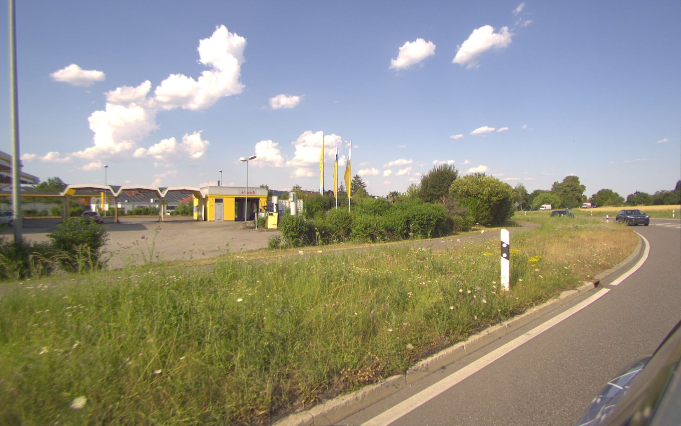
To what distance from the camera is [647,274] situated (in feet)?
26.6

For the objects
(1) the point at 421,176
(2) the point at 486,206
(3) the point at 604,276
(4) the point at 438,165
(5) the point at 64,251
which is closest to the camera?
(3) the point at 604,276

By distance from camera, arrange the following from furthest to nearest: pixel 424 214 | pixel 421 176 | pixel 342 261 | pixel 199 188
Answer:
1. pixel 421 176
2. pixel 199 188
3. pixel 424 214
4. pixel 342 261

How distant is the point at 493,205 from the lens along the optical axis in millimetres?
27161

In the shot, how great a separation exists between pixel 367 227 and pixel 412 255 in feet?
24.5

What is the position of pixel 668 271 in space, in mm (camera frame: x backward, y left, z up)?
(-8477, -8007, -1446)

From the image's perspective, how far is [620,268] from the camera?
8.53 m

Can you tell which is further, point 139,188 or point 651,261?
point 139,188

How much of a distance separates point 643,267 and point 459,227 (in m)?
12.9

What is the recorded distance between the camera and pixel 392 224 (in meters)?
16.9

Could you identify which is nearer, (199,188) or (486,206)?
(486,206)

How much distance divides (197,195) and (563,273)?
155 feet

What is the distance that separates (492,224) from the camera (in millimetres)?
29140

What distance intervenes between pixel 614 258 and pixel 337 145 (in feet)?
102

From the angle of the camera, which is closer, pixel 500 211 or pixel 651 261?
pixel 651 261

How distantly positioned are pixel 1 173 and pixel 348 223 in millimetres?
39407

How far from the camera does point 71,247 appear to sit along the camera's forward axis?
8.76 metres

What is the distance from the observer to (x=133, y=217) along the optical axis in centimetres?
5911

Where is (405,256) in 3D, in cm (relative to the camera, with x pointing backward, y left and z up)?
(-743, -147, -96)

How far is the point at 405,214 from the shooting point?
677 inches

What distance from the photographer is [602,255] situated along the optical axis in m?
9.84

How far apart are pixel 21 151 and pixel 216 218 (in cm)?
3852

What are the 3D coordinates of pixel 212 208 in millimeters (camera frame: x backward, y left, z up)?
(-45423, 15953, 39)
